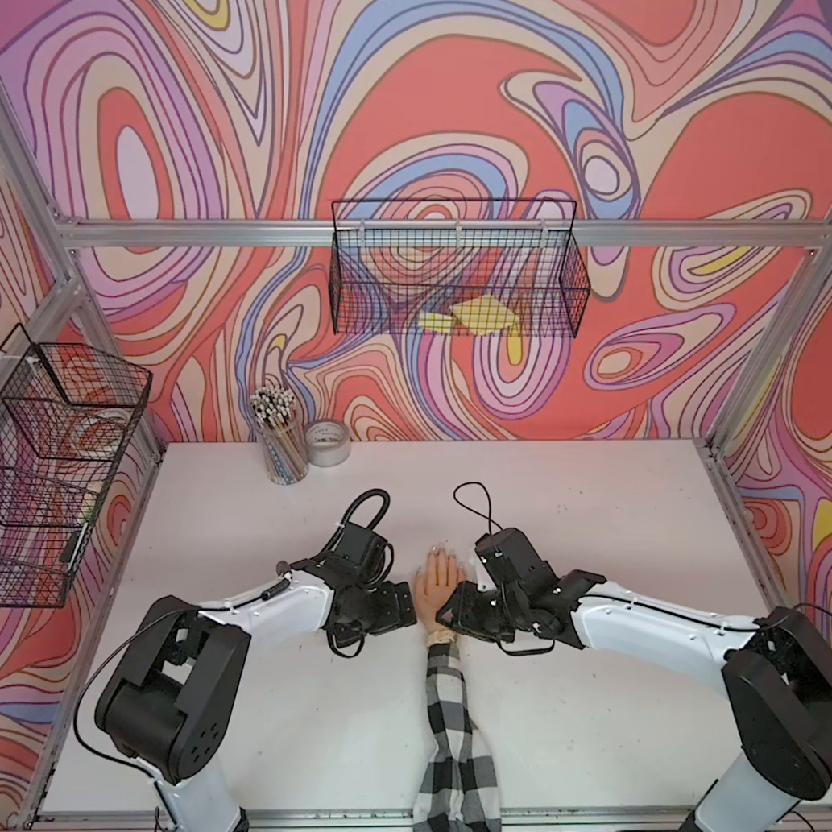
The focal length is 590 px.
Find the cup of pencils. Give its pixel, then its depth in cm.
(283, 442), 108.5 cm
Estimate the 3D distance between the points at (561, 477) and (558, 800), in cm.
60.5
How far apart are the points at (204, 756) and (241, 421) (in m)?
0.833
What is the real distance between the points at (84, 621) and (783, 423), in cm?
127.8
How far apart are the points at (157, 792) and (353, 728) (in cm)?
37.0
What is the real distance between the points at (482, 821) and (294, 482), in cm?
68.2
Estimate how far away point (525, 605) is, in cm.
68.9
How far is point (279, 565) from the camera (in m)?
0.690
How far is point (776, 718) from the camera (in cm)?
45.4
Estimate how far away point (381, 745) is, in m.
0.848
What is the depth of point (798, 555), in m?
1.023
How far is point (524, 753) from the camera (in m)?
0.840
